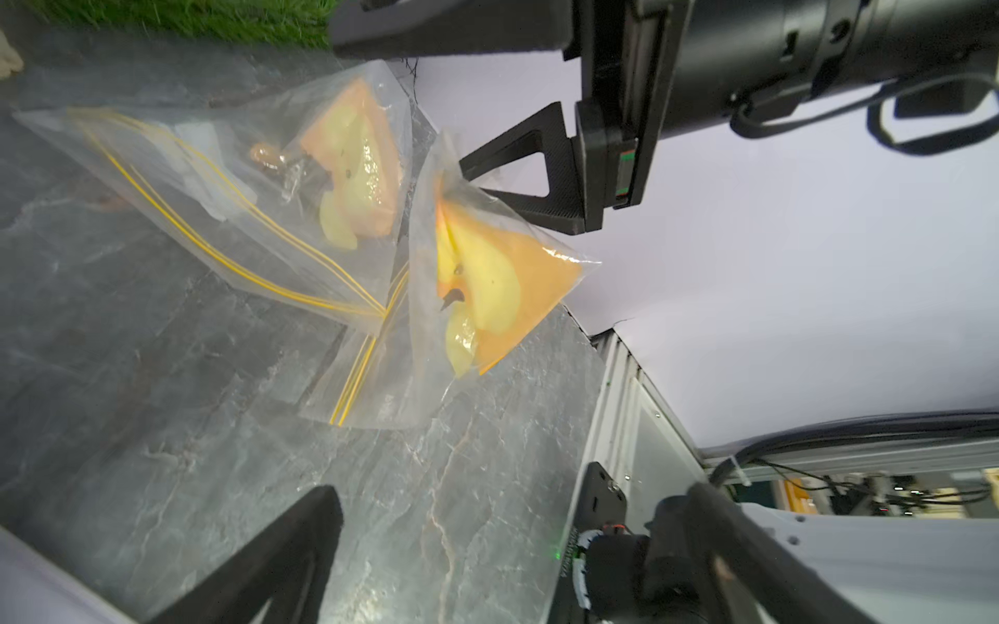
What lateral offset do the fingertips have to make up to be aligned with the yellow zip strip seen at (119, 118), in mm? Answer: left by 231
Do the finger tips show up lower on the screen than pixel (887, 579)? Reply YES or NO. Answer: NO
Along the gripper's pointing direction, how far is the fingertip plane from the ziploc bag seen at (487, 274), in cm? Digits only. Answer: 9.4
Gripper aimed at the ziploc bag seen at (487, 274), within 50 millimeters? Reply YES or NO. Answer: YES
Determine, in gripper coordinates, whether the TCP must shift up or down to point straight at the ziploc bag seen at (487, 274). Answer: up
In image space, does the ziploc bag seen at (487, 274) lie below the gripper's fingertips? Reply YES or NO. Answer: NO
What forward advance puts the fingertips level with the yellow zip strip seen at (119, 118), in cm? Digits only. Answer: 17.4
